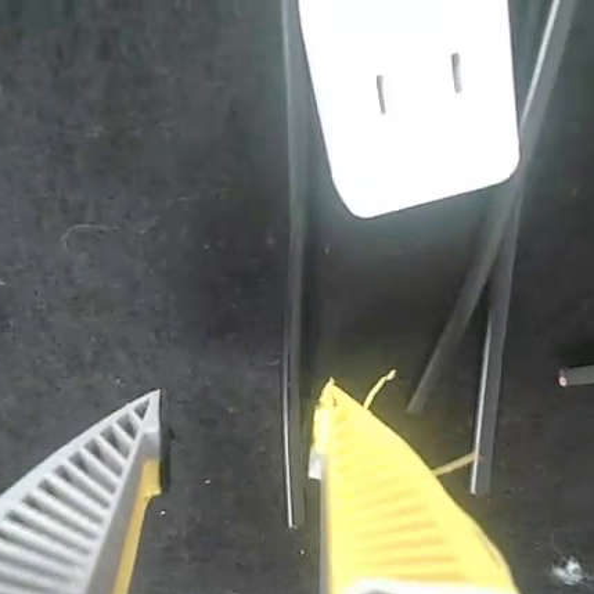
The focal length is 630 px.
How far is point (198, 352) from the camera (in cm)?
14.0
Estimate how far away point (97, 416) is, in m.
0.148
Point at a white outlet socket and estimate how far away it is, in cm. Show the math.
Pixel: (411, 75)
Opposite edges: (317, 110), (514, 94)
Span in the image = √((514 - 317)² + (110 - 94)²) = 198 px
Actual span ≈ 3.1 cm
Depth = focal length · actual span / span in the image = 630 · 3.1 / 198 = 9.9 cm
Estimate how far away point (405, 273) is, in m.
0.132
